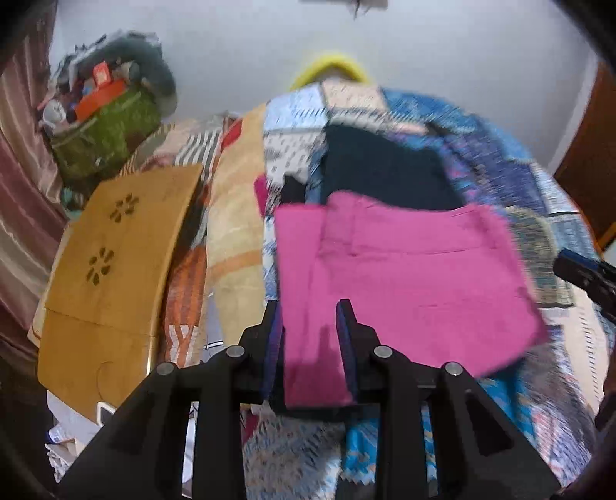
Q1. More than 0.1 meters between the camera and the spot at pixel (261, 242)?
A1. yes

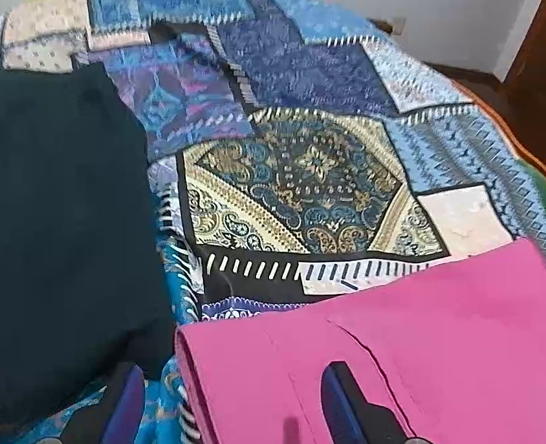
Q2. More than 0.4 meters between the camera and the spot at pixel (119, 245)?
A2. no

